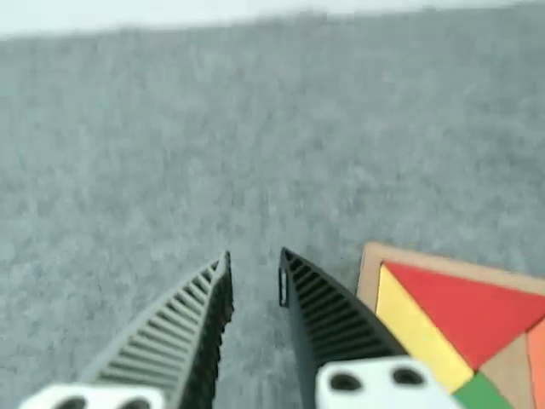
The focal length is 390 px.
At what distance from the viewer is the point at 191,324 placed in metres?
0.092

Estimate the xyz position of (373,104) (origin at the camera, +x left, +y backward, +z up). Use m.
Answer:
(-0.080, -0.283, 0.069)

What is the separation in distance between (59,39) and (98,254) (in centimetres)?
21.6

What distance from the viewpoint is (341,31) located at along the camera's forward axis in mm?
339

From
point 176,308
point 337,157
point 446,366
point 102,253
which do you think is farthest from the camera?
point 337,157

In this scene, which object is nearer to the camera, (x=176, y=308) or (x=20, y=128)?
(x=176, y=308)

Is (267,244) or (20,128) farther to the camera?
(20,128)

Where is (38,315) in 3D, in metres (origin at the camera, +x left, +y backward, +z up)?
(0.116, -0.200, -0.060)

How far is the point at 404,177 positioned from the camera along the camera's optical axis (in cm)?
24.6

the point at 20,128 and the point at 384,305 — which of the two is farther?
the point at 20,128

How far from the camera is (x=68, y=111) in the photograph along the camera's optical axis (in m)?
0.289

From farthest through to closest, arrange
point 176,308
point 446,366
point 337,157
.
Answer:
point 337,157 → point 446,366 → point 176,308

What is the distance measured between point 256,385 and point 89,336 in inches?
3.44

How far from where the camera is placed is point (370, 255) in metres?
0.207

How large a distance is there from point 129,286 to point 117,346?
0.432ft

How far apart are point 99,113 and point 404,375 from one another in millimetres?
277

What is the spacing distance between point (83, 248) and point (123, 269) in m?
0.027

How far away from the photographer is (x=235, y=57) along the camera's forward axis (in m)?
0.322

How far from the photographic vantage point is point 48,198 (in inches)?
9.33

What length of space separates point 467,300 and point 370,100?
15.4cm

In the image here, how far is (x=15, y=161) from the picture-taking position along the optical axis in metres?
0.257

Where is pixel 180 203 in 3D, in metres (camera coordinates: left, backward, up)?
(0.051, -0.237, -0.002)

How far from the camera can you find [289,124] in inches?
10.63
